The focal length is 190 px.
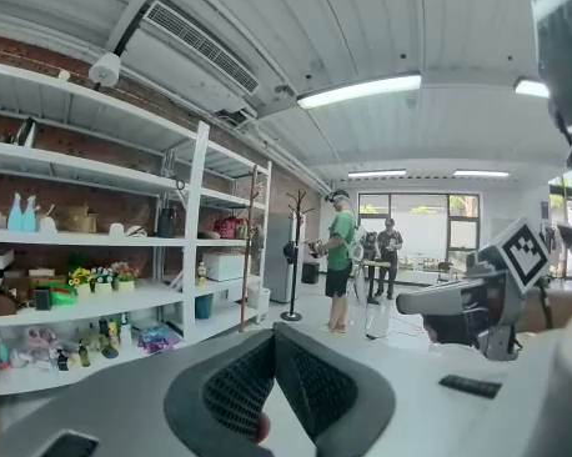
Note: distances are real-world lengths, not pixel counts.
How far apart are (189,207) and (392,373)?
6.995 feet

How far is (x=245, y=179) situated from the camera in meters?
2.790

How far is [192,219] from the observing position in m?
1.348

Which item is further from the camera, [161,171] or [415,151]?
[415,151]

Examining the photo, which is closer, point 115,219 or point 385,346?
point 115,219

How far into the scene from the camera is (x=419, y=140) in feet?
9.328

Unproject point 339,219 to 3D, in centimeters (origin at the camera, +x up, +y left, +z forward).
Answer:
(9.5, -53.2, 186.4)

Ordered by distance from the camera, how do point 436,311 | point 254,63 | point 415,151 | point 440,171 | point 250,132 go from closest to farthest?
point 436,311
point 254,63
point 250,132
point 415,151
point 440,171

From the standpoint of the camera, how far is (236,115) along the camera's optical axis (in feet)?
7.482

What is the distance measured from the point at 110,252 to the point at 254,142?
2.274 metres

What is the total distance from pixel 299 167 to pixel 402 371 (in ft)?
11.713

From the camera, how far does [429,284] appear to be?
4.463 meters

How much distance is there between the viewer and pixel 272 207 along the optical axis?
11.703 ft

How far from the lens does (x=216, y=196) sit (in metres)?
1.552

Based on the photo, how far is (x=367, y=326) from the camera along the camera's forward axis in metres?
2.265

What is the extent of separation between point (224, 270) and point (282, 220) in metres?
1.423

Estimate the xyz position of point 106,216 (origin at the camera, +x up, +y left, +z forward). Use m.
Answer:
(0.120, 1.535, 1.227)

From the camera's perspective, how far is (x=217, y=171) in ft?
7.271

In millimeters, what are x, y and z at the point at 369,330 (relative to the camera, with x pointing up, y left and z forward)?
(-1301, -1090, 2158)

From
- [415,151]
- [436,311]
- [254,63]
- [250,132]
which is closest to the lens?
[436,311]

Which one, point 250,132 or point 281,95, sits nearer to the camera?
point 281,95

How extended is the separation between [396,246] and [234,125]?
3656 mm

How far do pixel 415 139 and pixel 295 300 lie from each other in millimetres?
3542
